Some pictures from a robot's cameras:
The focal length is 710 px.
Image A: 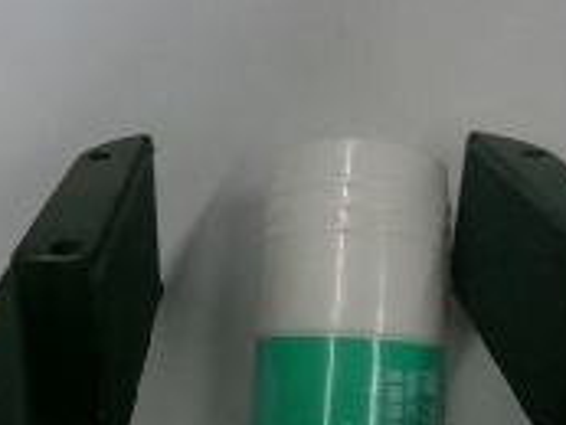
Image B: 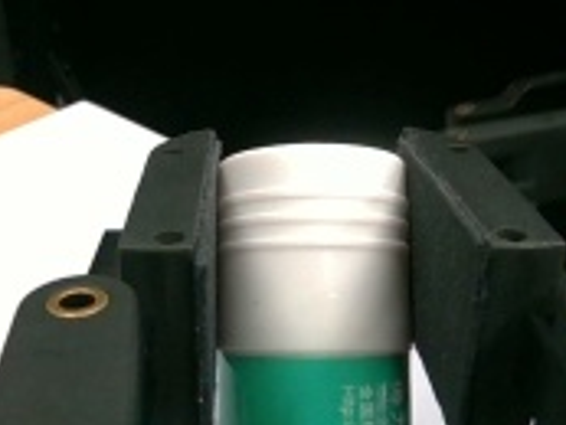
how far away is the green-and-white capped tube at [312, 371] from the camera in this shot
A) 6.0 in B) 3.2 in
B
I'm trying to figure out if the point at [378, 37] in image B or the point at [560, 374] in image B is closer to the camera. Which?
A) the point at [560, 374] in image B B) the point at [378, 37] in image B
A
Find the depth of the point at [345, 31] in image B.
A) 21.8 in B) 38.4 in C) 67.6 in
B
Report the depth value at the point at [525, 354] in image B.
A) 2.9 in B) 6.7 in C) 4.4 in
A
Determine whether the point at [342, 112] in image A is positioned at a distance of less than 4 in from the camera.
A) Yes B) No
B
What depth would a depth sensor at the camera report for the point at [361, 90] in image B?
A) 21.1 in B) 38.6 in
B
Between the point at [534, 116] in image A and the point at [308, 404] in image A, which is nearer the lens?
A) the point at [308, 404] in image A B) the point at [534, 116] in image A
A
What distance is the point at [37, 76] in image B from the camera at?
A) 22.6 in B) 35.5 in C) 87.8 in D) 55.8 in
D
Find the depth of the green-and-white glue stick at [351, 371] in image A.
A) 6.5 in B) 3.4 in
B
